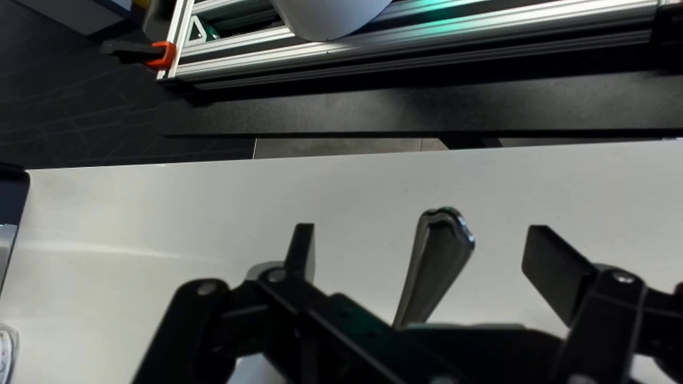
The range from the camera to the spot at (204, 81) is 18 in.
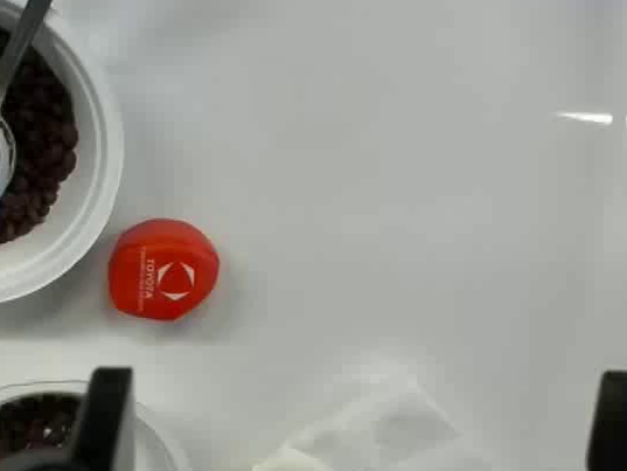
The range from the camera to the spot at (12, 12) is 15 in.
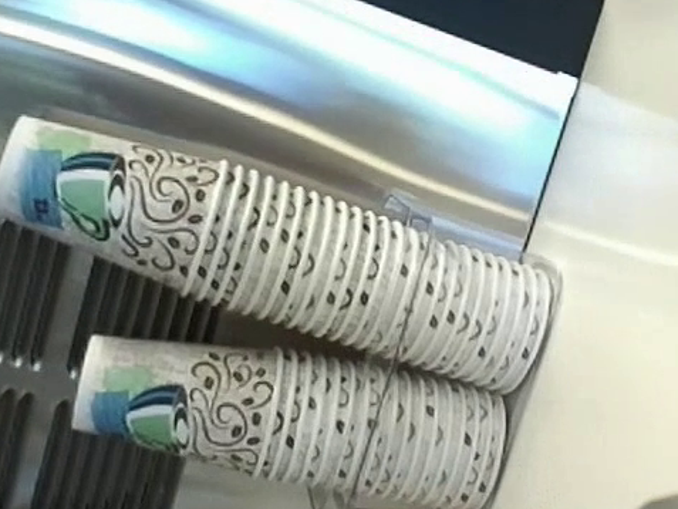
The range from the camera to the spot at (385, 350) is 27 in.
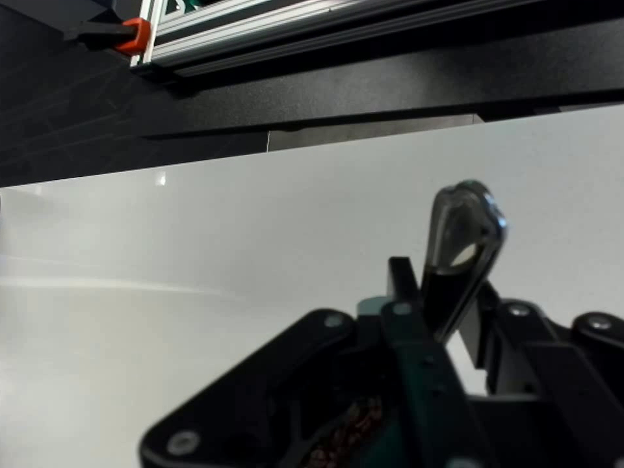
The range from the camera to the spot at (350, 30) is 13 in.
